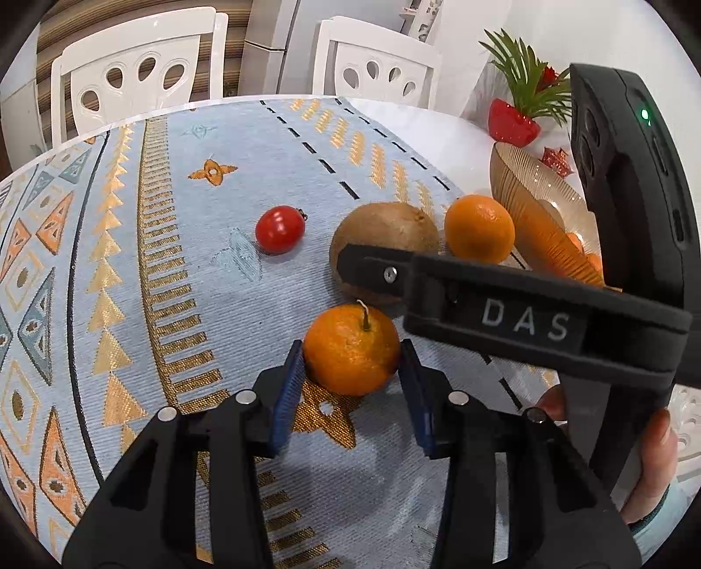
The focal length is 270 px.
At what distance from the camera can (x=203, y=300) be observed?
0.130m

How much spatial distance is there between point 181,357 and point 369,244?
0.348 ft

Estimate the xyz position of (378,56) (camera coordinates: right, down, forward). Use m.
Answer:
(0.062, -0.505, 0.452)

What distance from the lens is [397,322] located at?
6.10 inches

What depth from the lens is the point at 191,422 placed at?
6.5 centimetres

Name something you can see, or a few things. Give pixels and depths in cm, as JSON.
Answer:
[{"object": "cherry tomato", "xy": [279, 228], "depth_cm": 14.7}, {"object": "small mandarin", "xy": [352, 349], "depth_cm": 10.1}]

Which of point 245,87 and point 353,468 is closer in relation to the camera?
point 353,468

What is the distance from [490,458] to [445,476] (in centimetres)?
8.2

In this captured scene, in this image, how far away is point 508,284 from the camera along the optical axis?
0.051 metres

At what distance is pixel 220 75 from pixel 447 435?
57.7 cm

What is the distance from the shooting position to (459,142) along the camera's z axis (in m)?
0.426

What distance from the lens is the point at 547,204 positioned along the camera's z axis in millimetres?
248

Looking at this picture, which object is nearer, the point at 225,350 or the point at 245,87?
the point at 225,350

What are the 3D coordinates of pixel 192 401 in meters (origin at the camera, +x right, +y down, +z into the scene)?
(-0.072, 0.055, 0.099)

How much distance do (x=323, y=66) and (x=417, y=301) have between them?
1.829 ft

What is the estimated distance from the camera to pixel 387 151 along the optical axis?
29.4cm

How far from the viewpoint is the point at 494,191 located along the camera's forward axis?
224 millimetres
